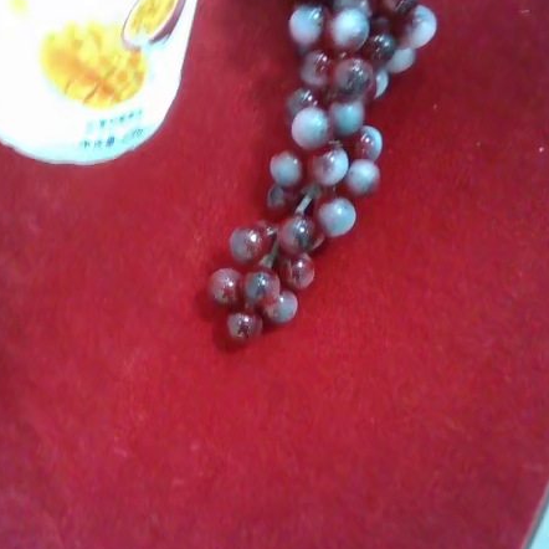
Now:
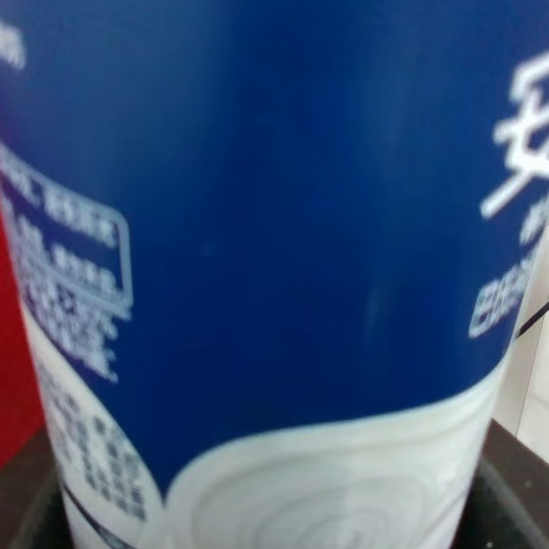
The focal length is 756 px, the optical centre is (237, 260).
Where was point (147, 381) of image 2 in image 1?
moved
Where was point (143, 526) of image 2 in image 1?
moved
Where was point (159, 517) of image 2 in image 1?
moved
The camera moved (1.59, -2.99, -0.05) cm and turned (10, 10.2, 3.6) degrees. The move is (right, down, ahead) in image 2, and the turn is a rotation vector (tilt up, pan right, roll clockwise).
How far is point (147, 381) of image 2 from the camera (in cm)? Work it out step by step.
Match in image 1: it moved, so can't triangulate
Estimated depth: about 6.2 cm
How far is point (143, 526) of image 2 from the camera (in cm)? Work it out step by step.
Match in image 1: it moved, so can't triangulate
Estimated depth: about 7.0 cm
